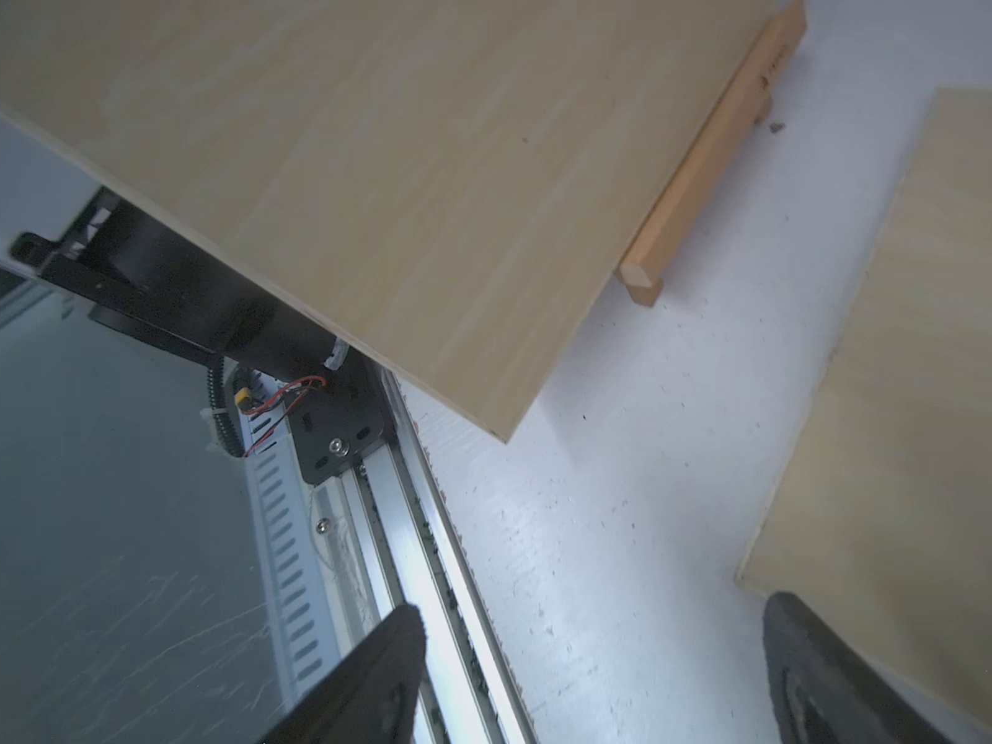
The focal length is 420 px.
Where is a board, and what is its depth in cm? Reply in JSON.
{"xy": [948, 525], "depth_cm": 19.8}
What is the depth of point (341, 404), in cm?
30.3
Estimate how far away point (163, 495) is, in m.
0.331
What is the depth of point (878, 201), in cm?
26.0
